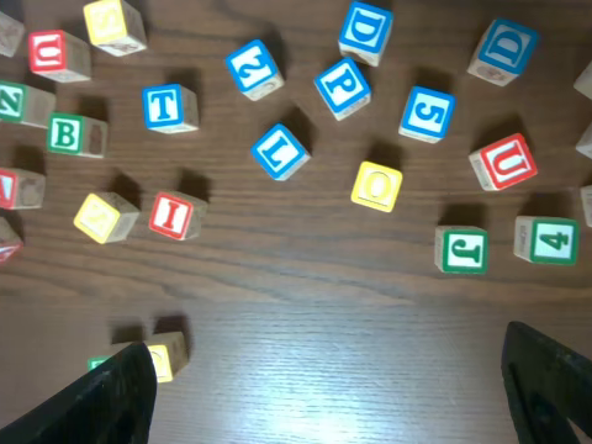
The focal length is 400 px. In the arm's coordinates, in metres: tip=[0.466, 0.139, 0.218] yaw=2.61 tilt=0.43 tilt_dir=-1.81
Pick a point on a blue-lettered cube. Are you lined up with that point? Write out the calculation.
Blue-lettered cube: pixel (167, 99)
Spot straight below the gripper: (352, 258)
Error right in the picture ≈ -0.138 m
Error up in the picture ≈ 0.120 m
Picture right, in the arm's axes = (cos(yaw), sin(yaw)) = (cos(2.61), sin(2.61)) = (-0.862, 0.507)
Picture up, in the arm's axes = (-sin(yaw), cos(yaw)) = (-0.507, -0.862)
Move = error right · picture right + error up · picture up = -0.138 · (-0.862, 0.507) + 0.120 · (-0.507, -0.862) = (0.058, -0.173) m
Target = tip + move = (0.466, 0.139) + (0.058, -0.173) = (0.524, -0.034) m
Length of the move = √(0.058² + (-0.173)²) = 0.182 m
Lined up (within 0.02 m)? 0.182 ≥ 0.02, so no
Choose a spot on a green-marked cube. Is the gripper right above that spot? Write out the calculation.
Green-marked cube: pixel (460, 241)
Spot straight below the gripper: (352, 258)
Error right in the picture ≈ 0.075 m
Error up in the picture ≈ 0.018 m
Picture right, in the arm's axes = (cos(yaw), sin(yaw)) = (cos(2.61), sin(2.61)) = (-0.862, 0.507)
Picture up, in the arm's axes = (-sin(yaw), cos(yaw)) = (-0.507, -0.862)
Move = error right · picture right + error up · picture up = 0.075 · (-0.862, 0.507) + 0.018 · (-0.507, -0.862) = (-0.074, 0.023) m
Target = tip + move = (0.466, 0.139) + (-0.074, 0.023) = (0.392, 0.162) m
Length of the move = √((-0.074)² + 0.023²) = 0.077 m
Lined up (within 0.02 m)? 0.077 ≥ 0.02, so no
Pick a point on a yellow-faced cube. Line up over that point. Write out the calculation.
Yellow-faced cube: pixel (378, 183)
Spot straight below the gripper: (352, 258)
Error right in the picture ≈ 0.019 m
Error up in the picture ≈ 0.057 m
Picture right, in the arm's axes = (cos(yaw), sin(yaw)) = (cos(2.61), sin(2.61)) = (-0.862, 0.507)
Picture up, in the arm's axes = (-sin(yaw), cos(yaw)) = (-0.507, -0.862)
Move = error right · picture right + error up · picture up = 0.019 · (-0.862, 0.507) + 0.057 · (-0.507, -0.862) = (-0.045, -0.040) m
Target = tip + move = (0.466, 0.139) + (-0.045, -0.040) = (0.421, 0.099) m
Length of the move = √((-0.045)² + (-0.040)²) = 0.060 m
Lined up already (within 0.02 m)? 0.060 ≥ 0.02, so no
